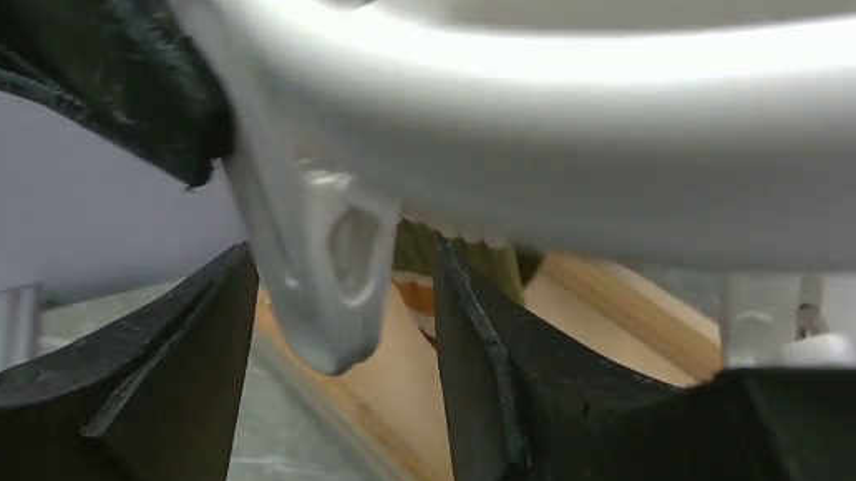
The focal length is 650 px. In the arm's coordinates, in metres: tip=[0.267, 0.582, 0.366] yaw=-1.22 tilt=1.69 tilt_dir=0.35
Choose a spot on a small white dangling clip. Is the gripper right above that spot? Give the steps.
Small white dangling clip: pixel (314, 261)
Going straight down, the gripper lands: below the picture
Gap right in the picture ≈ 0.001 m
Gap up in the picture ≈ -0.038 m (measured in the arm's xy plane; from this camera angle, the point appears above the landing spot)
Picture right, in the arm's axes = (cos(yaw), sin(yaw)) = (cos(-1.22), sin(-1.22)) = (0.344, -0.939)
Picture up, in the arm's axes = (-sin(yaw), cos(yaw)) = (0.939, 0.344)
Move = gap right × picture right + gap up × picture up = 0.001 × (0.344, -0.939) + (-0.038) × (0.939, 0.344) = (-0.035, -0.014) m
New position = tip + move = (0.267, 0.582) + (-0.035, -0.014) = (0.232, 0.568) m
Length of the move = √((-0.035)² + (-0.014)²) = 0.038 m
Lined up (within 0.02 m)? 0.038 ≥ 0.02, so no
